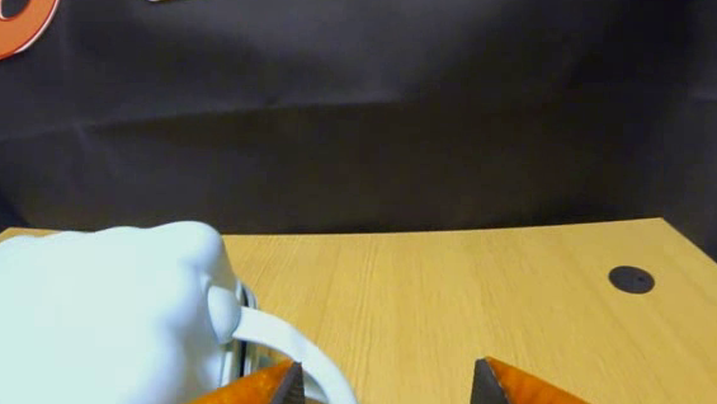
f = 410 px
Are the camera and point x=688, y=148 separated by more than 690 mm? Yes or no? no
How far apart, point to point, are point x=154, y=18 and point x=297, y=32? around 181 mm
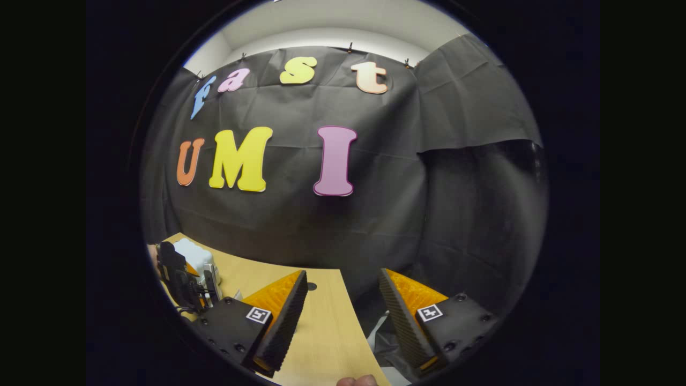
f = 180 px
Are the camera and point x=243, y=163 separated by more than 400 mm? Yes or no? yes
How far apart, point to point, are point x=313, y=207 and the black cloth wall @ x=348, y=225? around 168 mm
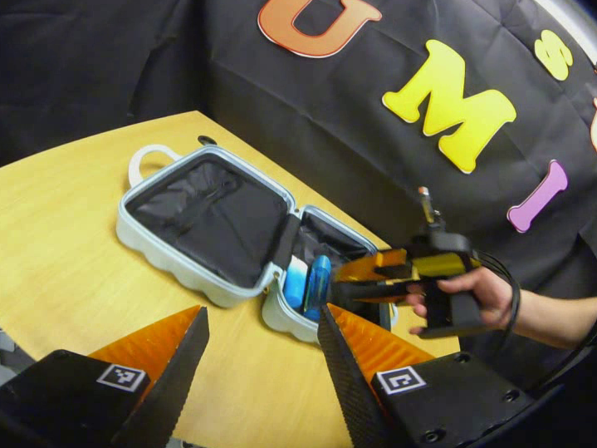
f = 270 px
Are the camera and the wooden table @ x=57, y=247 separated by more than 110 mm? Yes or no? yes
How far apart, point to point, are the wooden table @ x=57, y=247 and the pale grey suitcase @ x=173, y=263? around 146 mm
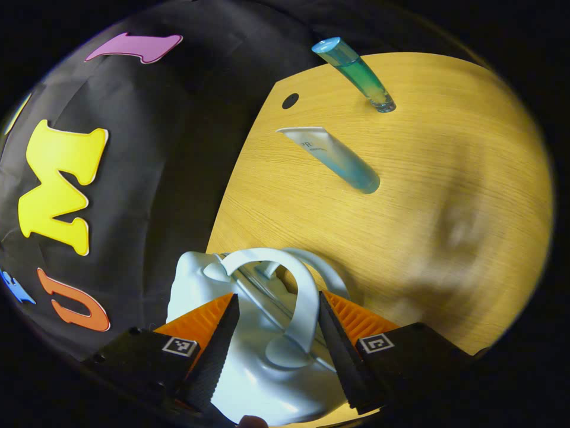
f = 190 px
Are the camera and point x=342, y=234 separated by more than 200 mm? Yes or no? yes
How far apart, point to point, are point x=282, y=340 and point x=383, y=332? around 71 mm
